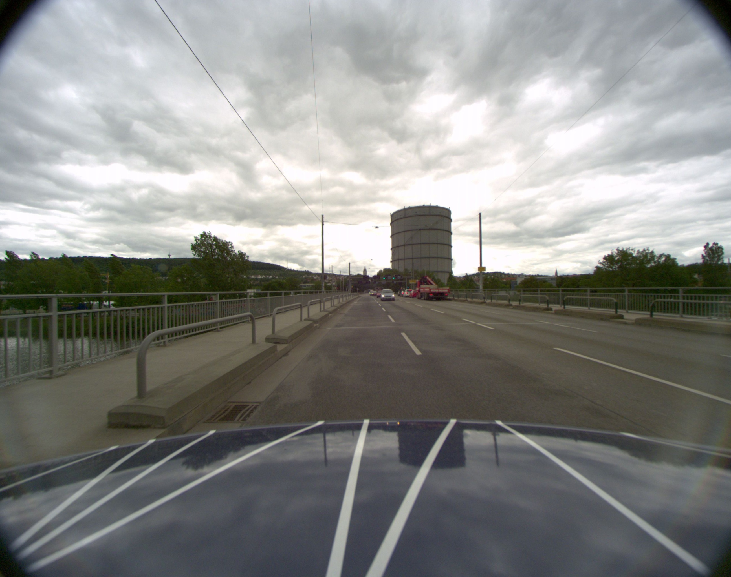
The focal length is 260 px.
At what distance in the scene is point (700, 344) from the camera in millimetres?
6918

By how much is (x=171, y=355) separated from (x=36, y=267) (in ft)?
357

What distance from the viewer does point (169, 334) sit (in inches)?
256

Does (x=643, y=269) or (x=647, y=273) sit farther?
(x=647, y=273)

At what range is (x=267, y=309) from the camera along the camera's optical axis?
509 inches

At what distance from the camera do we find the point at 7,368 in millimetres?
3614

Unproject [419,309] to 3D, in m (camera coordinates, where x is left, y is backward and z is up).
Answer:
(-3.72, -18.26, -1.27)

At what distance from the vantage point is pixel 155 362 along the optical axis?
544cm

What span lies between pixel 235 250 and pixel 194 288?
54.7 feet

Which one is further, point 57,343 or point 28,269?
point 28,269

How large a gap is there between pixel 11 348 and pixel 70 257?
11294 centimetres

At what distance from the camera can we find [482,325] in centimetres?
1026

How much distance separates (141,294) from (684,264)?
16000cm

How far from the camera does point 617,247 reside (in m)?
77.7

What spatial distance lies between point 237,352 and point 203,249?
81.7 metres

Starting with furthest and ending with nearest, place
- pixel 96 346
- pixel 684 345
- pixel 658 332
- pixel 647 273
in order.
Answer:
pixel 647 273
pixel 658 332
pixel 684 345
pixel 96 346

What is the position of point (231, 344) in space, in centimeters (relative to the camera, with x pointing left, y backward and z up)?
(376, -715, -148)

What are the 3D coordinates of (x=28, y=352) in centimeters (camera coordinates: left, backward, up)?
(516, -391, -92)

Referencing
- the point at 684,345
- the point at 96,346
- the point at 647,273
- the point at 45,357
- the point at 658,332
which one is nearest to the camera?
the point at 45,357

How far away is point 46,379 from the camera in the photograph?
4.01m

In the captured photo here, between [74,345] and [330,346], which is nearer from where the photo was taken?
[74,345]

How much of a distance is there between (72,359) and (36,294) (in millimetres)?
109287

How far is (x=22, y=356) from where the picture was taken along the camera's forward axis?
377 centimetres
